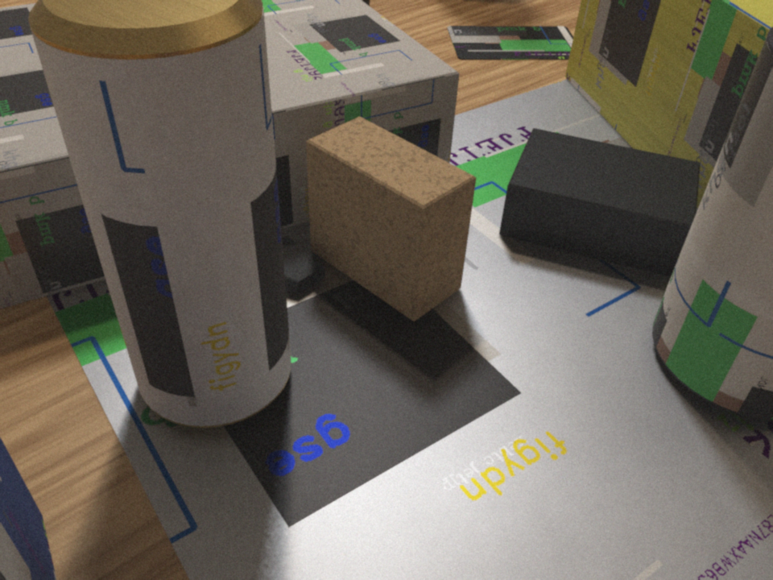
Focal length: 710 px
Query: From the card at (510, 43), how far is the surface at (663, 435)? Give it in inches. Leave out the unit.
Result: 12.7
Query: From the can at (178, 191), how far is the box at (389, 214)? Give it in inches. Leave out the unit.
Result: 3.9
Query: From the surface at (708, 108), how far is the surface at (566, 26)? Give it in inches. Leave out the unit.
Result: 8.5
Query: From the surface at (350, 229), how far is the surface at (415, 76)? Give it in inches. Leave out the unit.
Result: 3.1
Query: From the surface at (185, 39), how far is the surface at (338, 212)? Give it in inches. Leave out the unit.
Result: 5.2
